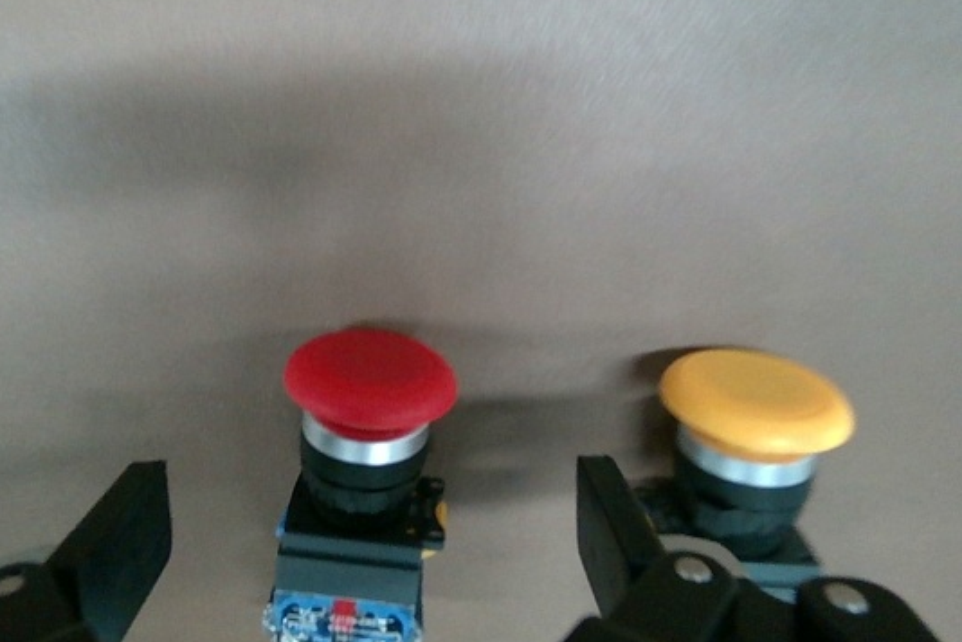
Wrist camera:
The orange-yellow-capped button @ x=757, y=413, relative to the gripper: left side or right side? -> The answer is right.
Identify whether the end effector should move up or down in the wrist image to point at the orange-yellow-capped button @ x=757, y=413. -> Up, in its own frame.
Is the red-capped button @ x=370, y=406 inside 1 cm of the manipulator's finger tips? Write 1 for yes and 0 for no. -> 0
